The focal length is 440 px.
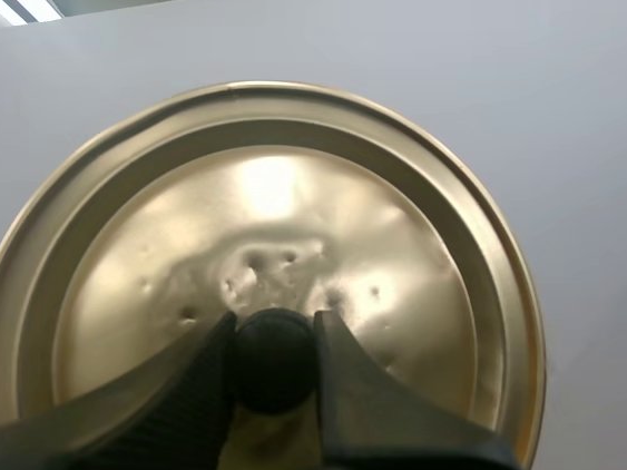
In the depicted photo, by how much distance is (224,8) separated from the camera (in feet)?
1.066

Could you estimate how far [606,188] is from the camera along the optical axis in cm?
46.6

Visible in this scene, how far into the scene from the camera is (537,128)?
0.445m

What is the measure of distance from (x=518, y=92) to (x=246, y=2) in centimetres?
27.9

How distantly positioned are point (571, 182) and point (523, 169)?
0.196 feet

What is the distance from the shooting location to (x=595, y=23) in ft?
1.394

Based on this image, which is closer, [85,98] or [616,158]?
[85,98]

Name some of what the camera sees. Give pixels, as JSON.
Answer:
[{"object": "golden lid", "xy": [260, 267]}]

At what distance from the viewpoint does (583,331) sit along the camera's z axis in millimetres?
470

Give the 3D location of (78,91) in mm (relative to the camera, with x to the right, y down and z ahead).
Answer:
(-170, -104, 311)

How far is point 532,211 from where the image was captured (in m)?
0.453

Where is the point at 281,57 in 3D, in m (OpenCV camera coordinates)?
(-0.025, -0.138, 0.333)

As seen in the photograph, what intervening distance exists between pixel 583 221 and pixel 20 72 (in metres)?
0.537

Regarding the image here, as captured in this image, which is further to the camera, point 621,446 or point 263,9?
point 621,446

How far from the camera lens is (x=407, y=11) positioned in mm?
350

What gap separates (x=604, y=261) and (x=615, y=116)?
161 mm

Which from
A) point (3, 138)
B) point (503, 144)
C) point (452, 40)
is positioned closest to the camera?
point (3, 138)

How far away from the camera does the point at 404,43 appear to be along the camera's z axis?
35.2 cm
